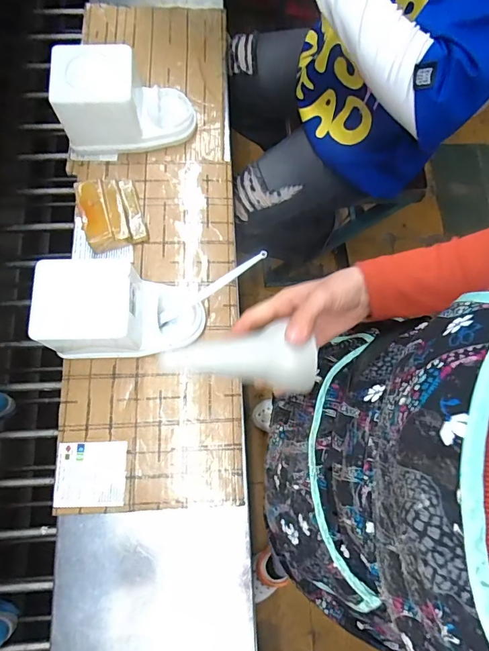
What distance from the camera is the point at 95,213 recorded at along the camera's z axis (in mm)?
562

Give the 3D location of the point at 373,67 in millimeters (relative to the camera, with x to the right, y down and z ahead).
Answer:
(154, -309, 484)

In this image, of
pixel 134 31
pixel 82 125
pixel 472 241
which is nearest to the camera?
pixel 472 241

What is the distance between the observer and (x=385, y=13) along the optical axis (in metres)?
0.461

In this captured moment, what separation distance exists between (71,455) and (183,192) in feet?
1.322

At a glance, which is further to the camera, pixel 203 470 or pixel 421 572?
pixel 203 470

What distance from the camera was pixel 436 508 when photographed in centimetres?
17.9

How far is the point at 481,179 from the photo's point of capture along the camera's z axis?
1644 millimetres

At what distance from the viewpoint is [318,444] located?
1.230ft

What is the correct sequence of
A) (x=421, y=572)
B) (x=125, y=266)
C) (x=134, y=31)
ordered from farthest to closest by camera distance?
(x=134, y=31) → (x=125, y=266) → (x=421, y=572)

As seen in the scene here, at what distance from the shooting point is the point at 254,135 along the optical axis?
107.1cm

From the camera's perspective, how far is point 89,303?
46.5 cm

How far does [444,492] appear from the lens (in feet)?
0.587

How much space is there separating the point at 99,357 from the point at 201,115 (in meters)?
0.423

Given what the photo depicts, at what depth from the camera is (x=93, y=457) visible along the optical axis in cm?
51.3

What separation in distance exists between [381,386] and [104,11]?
0.804 metres

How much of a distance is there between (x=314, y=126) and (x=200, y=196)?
1.005ft

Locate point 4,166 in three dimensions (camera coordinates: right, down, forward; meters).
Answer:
(-0.617, -0.410, 1.038)

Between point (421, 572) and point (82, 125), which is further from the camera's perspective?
point (82, 125)

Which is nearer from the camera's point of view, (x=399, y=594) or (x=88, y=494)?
(x=399, y=594)

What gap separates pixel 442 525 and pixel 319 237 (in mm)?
954

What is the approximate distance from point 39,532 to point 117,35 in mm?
793

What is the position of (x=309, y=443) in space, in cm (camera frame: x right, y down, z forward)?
(6.1, 11.2, 38.0)
